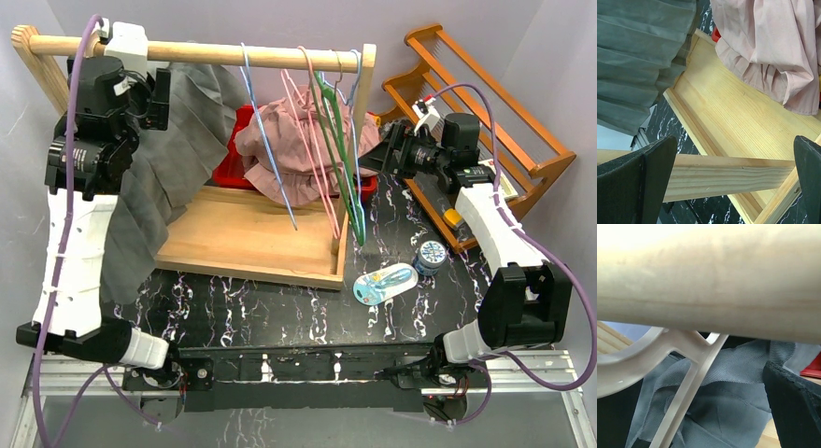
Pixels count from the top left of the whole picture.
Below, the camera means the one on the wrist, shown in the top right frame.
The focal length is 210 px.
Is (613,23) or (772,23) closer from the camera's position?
(772,23)

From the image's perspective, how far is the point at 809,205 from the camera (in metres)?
0.11

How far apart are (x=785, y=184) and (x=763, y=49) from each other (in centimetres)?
20.9

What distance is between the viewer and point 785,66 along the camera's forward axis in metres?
0.23

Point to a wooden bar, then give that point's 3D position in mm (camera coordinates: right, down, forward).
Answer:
(723,175), at (16, 68, 226)

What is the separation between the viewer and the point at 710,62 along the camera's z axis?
624 mm

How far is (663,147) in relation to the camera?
13.1 cm

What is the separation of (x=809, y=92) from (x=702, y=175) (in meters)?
0.16

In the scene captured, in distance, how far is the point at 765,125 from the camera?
42.3 centimetres

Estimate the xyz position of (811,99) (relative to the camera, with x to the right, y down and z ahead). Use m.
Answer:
(0.130, -0.016, 0.248)

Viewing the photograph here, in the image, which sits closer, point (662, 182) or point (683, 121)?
point (662, 182)

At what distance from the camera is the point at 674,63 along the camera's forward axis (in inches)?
22.37

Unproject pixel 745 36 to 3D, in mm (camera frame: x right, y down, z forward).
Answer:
(51, -105, 287)

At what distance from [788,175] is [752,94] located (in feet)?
0.69

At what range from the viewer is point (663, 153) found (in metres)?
0.13

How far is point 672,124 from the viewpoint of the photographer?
740mm

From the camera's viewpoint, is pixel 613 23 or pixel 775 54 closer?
pixel 775 54

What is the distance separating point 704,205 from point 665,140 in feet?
1.49
